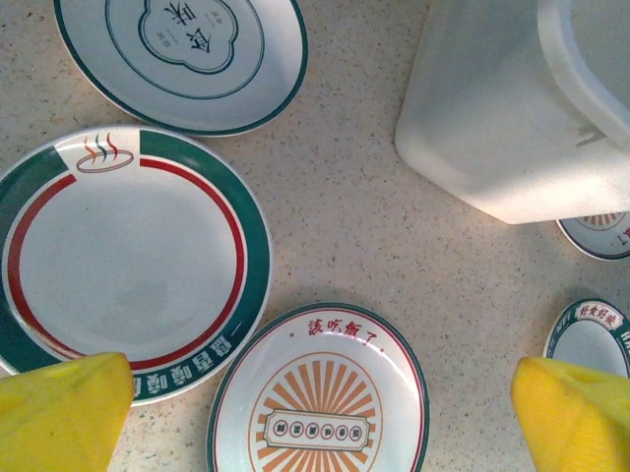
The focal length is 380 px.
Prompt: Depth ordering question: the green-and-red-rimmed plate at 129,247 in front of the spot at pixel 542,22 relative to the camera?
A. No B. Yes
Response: A. No

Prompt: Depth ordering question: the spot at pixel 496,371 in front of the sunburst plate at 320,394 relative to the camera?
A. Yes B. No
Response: B. No

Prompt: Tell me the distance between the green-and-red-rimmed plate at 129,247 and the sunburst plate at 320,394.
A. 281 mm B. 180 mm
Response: B. 180 mm

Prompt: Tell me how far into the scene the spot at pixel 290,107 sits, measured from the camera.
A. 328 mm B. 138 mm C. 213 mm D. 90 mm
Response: A. 328 mm

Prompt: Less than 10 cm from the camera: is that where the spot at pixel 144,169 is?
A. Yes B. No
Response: B. No

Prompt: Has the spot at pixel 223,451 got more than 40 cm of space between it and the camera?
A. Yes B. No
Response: B. No

